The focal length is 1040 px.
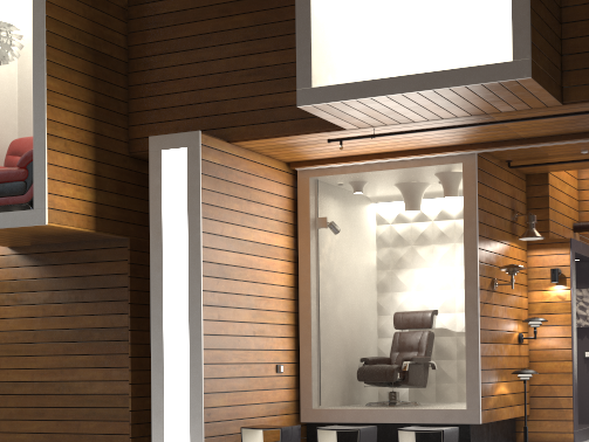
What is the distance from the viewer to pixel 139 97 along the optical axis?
1076 centimetres

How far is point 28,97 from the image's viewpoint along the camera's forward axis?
11.5 m

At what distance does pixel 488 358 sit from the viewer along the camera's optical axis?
10.2 metres

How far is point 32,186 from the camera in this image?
32.8ft

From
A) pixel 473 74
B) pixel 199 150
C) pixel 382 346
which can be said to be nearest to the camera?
pixel 473 74

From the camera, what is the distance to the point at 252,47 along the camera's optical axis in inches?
400

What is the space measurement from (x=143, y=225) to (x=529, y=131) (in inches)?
158

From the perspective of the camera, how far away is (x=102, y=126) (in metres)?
10.4

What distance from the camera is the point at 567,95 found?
28.2 ft

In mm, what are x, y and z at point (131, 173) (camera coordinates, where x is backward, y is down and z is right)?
(-10761, -458, -1614)

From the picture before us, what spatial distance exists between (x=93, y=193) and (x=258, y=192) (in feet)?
5.19

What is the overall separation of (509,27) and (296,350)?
156 inches

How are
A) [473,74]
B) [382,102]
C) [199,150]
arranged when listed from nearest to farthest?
[473,74], [382,102], [199,150]

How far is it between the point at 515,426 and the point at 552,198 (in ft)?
8.67

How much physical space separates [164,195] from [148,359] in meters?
1.87

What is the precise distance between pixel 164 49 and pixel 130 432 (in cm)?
380

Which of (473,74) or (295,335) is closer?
(473,74)

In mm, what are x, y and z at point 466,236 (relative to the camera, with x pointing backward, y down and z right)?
(-10210, 149, 1700)

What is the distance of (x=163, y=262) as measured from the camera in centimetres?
980

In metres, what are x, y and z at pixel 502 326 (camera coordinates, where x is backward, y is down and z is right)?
(-10.71, 1.10, 2.18)

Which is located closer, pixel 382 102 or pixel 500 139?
pixel 382 102

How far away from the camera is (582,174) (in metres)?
12.9

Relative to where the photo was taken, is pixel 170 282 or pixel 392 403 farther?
pixel 392 403
